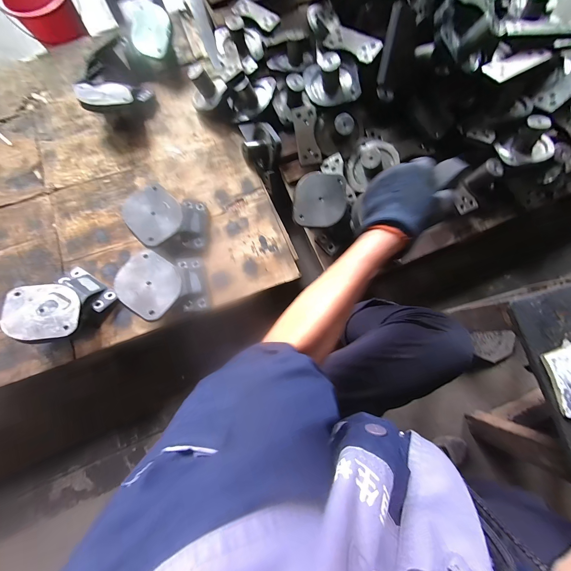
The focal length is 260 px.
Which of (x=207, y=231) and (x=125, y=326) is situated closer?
(x=125, y=326)

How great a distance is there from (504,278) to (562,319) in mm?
431

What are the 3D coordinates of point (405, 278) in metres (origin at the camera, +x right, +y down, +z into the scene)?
(0.411, -0.025, 0.879)

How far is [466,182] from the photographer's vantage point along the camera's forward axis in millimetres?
758

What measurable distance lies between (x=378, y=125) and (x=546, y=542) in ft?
2.994

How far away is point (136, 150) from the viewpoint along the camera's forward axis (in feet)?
2.582

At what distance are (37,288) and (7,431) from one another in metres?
0.553

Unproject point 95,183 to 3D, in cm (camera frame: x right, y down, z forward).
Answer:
(-56.2, -30.1, 75.9)

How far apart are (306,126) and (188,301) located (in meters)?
0.576

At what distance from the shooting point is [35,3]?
824 mm

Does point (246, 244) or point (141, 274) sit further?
point (246, 244)

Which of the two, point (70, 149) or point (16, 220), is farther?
point (70, 149)

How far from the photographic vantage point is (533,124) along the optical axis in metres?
0.668

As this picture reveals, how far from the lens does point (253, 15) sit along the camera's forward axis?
2.676 ft

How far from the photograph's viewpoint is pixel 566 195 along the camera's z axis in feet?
2.769

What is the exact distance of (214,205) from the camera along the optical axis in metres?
0.755

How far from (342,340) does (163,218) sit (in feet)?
1.771

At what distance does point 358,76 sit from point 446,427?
1.026m

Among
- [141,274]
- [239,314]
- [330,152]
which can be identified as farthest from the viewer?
[330,152]

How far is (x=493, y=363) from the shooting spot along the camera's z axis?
79.3 cm

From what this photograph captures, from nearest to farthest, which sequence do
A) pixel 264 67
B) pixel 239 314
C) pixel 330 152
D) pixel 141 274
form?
1. pixel 141 274
2. pixel 239 314
3. pixel 330 152
4. pixel 264 67

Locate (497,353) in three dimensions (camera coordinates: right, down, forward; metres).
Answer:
(0.643, 0.208, 0.781)

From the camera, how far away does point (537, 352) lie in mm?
487
